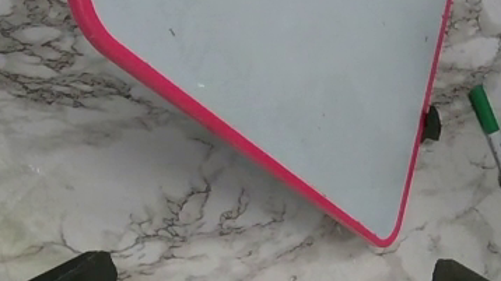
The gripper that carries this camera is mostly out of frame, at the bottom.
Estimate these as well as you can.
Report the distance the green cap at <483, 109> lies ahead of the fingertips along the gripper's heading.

about 10.9 in

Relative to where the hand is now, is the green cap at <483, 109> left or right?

right

